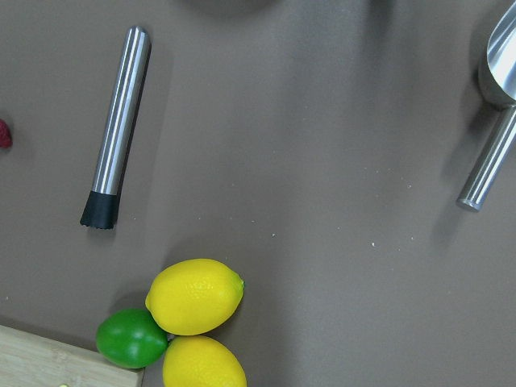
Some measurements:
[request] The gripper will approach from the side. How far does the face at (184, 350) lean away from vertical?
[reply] 40°
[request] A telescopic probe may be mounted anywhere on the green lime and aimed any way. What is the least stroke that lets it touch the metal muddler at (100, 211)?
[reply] 79 mm
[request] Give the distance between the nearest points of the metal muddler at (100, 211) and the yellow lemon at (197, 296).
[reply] 75 mm
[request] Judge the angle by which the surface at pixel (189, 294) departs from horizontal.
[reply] 11°
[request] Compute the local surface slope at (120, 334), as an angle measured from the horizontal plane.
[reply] 15°
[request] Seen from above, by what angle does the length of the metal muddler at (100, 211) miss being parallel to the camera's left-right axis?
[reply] 77°
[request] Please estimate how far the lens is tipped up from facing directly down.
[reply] 6°
